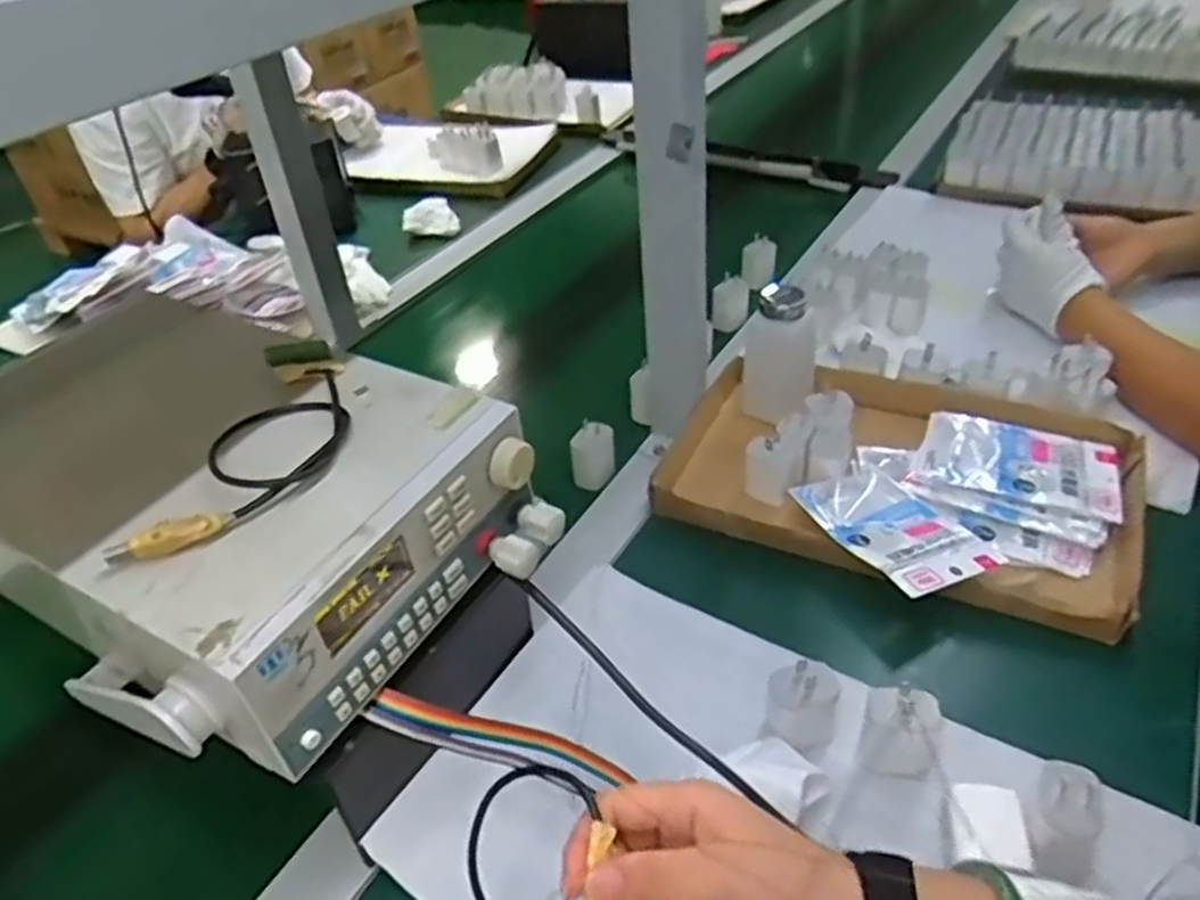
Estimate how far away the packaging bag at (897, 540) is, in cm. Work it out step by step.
Edges: (789, 491), (1006, 560)
True size ≈ 17.7 cm
Size in pixels = √((1006 − 789)² + (560 − 491)²) = 228 px
Focal length ≈ 830 px
Distance = focal length × true size ÷ size in pixels = 830 × 17.7 ÷ 228 = 64.4 cm
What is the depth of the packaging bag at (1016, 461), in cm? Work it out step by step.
Edges: (921, 443), (1121, 488)
True size ≈ 17.0 cm
Size in pixels = √((1121 − 921)² + (488 − 443)²) = 205 px
Distance = focal length × true size ÷ size in pixels = 830 × 17.0 ÷ 205 = 68.8 cm
